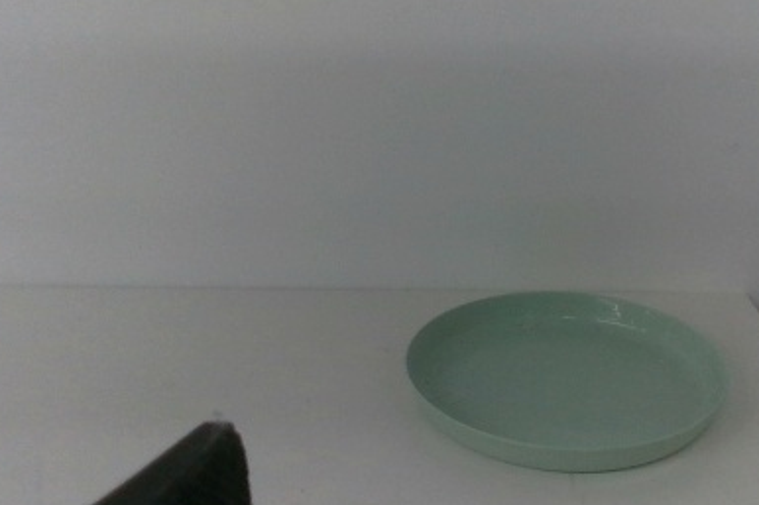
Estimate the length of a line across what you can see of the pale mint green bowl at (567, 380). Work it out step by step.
Physical size ≈ 18.8 cm
Edge pixels: (409, 382), (726, 382)
Size in pixels = 726 - 409 = 317 px
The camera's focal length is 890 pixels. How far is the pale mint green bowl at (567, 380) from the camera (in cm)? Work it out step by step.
Distance = focal length · physical size / size in pixels = 890 · 18.8 / 317 = 52.8 cm
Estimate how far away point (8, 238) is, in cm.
64.8
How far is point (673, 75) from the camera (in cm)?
61.5
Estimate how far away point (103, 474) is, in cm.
44.4
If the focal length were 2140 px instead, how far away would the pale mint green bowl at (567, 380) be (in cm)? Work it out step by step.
Distance = focal length · physical size / size in pixels = 2140 · 18.8 / 317 = 126.9 cm
